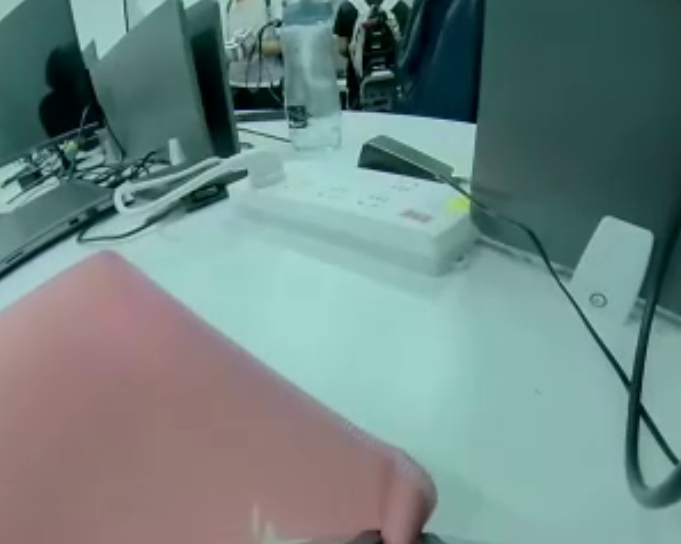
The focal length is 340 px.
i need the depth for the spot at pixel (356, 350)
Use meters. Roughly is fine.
approx. 0.18 metres
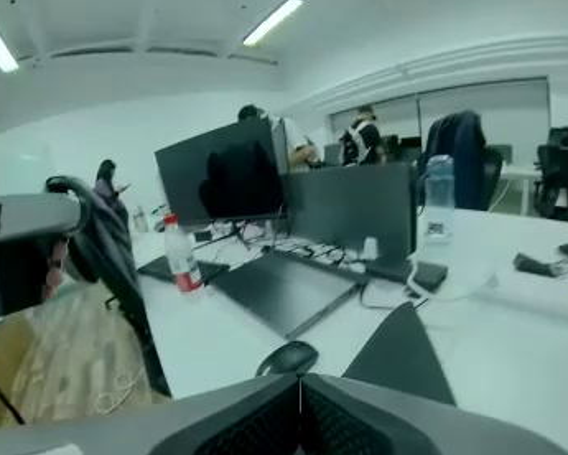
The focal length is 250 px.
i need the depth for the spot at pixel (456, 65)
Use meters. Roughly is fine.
approx. 2.32 metres
